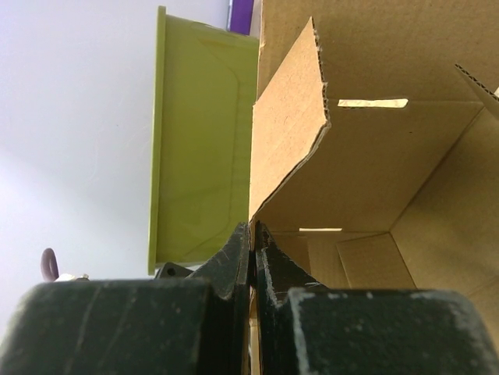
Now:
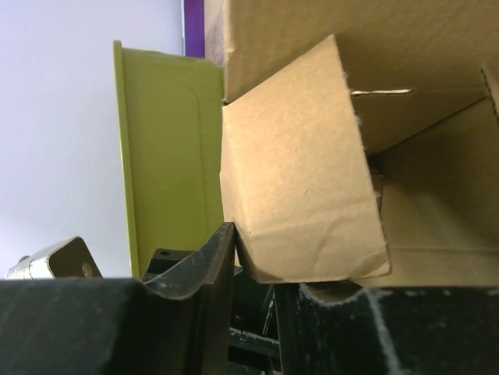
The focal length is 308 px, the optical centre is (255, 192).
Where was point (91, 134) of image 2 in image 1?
[123, 98]
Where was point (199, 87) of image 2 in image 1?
[242, 69]
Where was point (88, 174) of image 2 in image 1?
[116, 139]
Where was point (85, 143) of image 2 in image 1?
[116, 106]
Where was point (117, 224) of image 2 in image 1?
[138, 192]
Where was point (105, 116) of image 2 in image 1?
[139, 80]
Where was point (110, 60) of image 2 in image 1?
[151, 22]
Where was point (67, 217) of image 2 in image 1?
[91, 179]
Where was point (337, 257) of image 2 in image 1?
moved
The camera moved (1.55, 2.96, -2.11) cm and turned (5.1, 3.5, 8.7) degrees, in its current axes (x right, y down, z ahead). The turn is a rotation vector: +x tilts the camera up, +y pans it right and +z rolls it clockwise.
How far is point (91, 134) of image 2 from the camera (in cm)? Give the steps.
Same point in image 1: (123, 98)
Lens distortion: small
With the camera's turn undone = (123, 98) rotated by (-5.1, -3.5, -8.7) degrees = (92, 147)
Shift in y = 147 − 134 = 13 px
Pixels from centre = 147 − 192 = -45 px
Depth = (focal length × move down − pixels from centre × move ahead) ÷ shift = (308 × 2.96 − (-45) × (-2.11)) ÷ 13 = (911.68 − 94.95) ÷ 13 = 816.73 ÷ 13 = 62.8 cm
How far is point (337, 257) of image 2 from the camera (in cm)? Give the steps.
Same point in image 1: it moved, so can't triangulate
Depth by eye ≈ 8.3 cm
